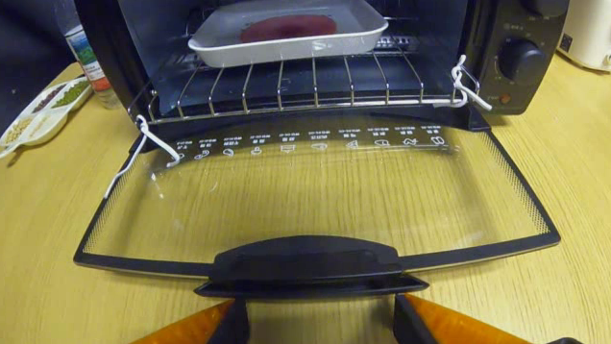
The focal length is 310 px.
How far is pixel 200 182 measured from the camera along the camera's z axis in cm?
22.7

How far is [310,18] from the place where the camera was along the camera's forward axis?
24.2cm

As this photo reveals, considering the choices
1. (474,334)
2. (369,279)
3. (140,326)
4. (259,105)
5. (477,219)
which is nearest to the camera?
(474,334)

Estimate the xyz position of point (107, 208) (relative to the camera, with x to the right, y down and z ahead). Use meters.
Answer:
(-0.126, 0.026, 0.170)

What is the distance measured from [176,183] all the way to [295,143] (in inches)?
3.90

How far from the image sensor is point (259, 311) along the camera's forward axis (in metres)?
0.158

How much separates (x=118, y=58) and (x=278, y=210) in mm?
168

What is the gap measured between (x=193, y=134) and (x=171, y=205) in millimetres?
69

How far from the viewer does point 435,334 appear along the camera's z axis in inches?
3.80

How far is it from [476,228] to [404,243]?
0.167 feet

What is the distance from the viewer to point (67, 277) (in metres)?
0.181

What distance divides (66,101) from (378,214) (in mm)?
418

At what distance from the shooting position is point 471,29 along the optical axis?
0.565 feet

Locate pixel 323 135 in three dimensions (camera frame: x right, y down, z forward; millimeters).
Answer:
(14, -32, 243)

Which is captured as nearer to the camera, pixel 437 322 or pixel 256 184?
pixel 437 322

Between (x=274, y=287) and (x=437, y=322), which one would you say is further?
(x=274, y=287)

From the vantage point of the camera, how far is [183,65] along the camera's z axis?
0.873ft

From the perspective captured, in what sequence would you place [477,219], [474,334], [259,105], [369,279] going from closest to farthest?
[474,334] < [369,279] < [477,219] < [259,105]

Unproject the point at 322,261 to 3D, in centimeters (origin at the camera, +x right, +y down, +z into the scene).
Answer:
(0.7, 4.7, 13.7)

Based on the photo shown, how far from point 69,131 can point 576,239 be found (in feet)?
1.695

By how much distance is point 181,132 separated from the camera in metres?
0.238

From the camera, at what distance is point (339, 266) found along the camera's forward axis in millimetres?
133
